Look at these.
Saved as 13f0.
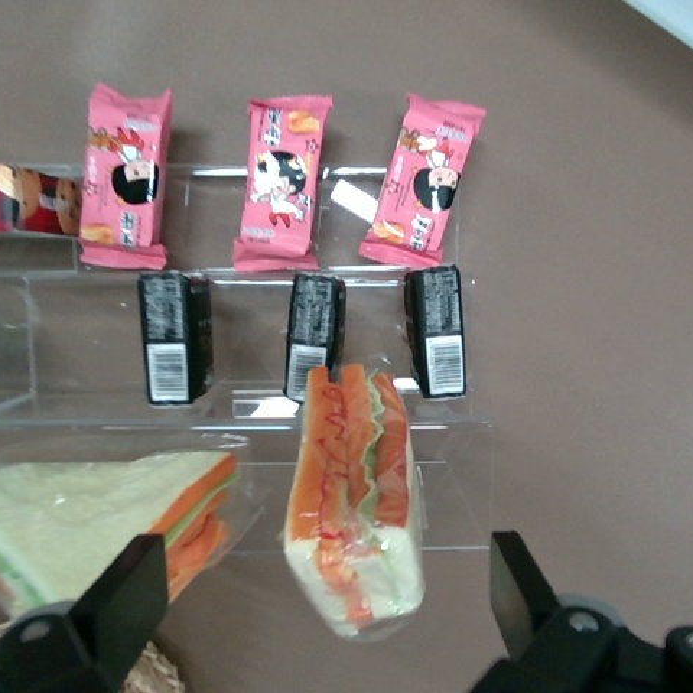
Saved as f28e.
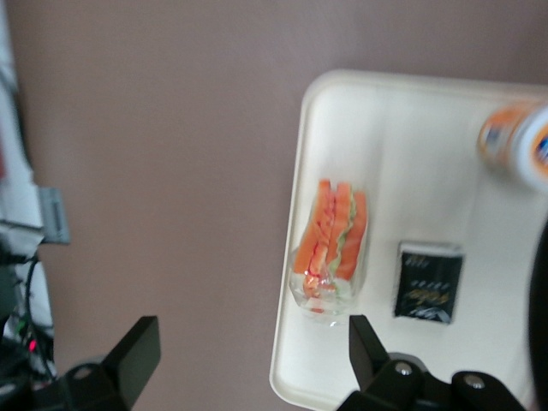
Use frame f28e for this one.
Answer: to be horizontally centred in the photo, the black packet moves left.
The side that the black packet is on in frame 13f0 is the left.
